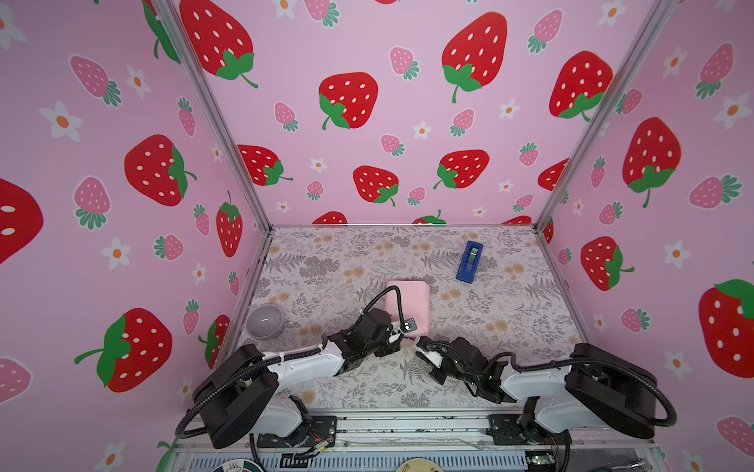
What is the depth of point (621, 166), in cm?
83.7
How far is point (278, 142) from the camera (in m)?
0.979
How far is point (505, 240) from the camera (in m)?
1.194
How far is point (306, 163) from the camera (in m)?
1.054
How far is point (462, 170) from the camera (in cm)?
107.1
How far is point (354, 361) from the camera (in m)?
0.633
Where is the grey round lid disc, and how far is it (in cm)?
(262, 322), 93.4 cm
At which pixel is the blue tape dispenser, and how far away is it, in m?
(469, 262), 1.048 m
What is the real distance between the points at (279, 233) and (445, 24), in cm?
92.4
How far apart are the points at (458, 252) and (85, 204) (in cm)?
105.0
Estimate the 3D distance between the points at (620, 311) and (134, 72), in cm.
137.0
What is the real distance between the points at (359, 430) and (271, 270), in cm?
63.6
